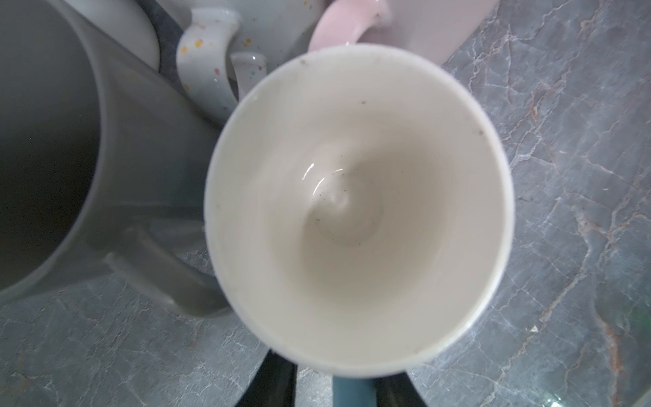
The point at column 390, row 73 is how far from the point at column 171, row 389?
A. 16.2 cm B. 11.3 cm C. 23.2 cm D. 33.3 cm
-> C
which is deeper the point at column 109, row 15 or the point at column 397, row 391
A. the point at column 397, row 391 B. the point at column 109, row 15
-> B
What is the distance between the camera and the point at column 390, row 73?
A. 8.9 cm B. 6.2 cm
-> B
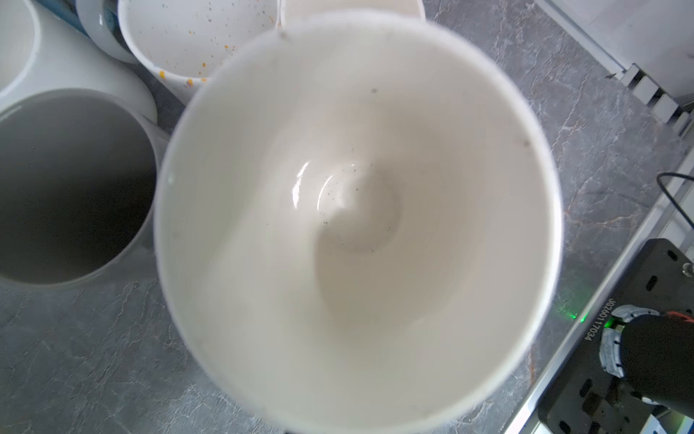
The point at column 81, row 351 is how far from the point at column 99, row 148?
A. 31.7 cm B. 16.5 cm
-> B
which is deeper the point at column 604, row 273 or the point at column 597, row 54
A. the point at column 604, row 273 B. the point at column 597, row 54
-> B
What is the distance between the camera and the point at column 552, row 93?
A. 40.7 cm B. 63.9 cm C. 16.5 cm D. 26.0 cm
-> D
